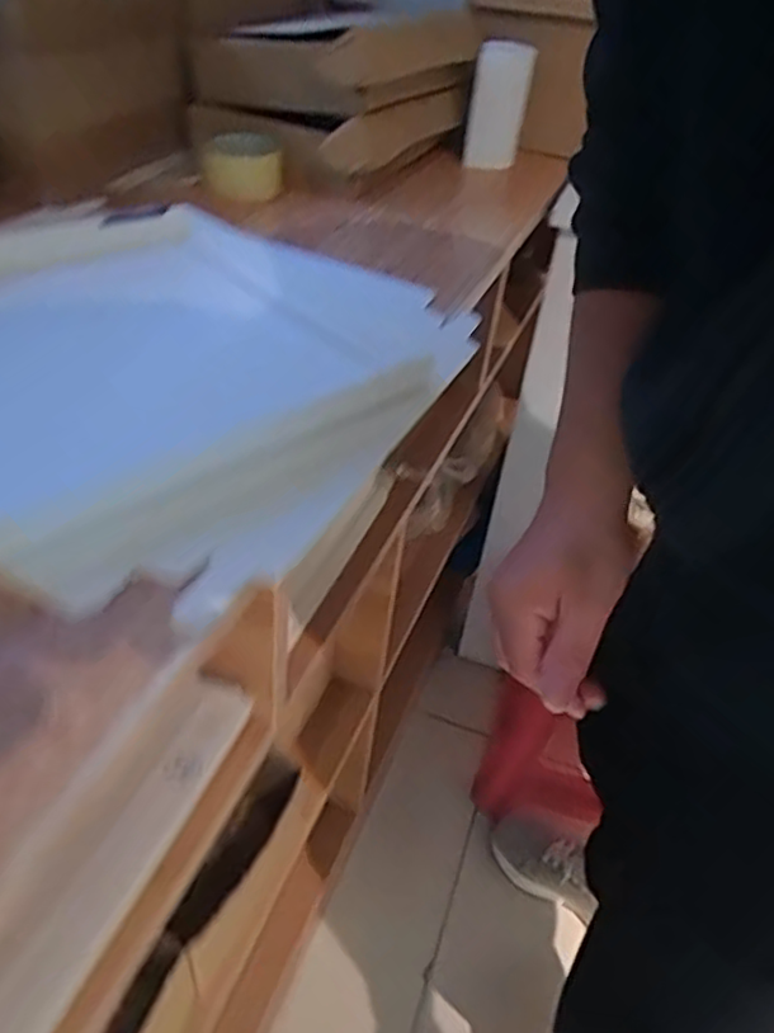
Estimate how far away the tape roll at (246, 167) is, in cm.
85.8
